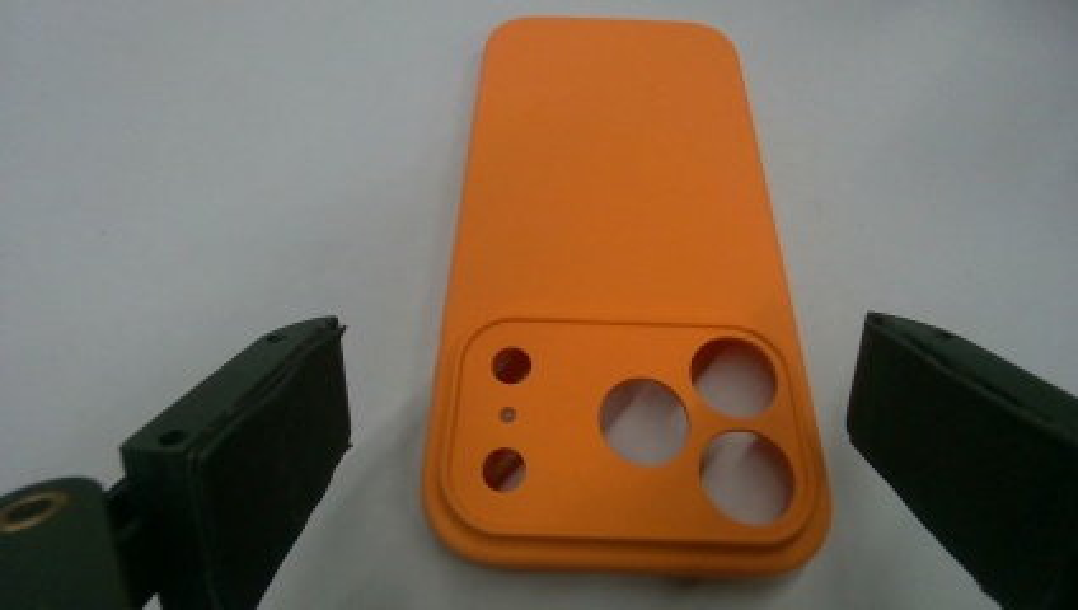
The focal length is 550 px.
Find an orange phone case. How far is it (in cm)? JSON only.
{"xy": [616, 273], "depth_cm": 12.4}
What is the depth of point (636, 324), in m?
0.117
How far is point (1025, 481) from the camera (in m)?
0.064
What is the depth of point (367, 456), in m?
0.115
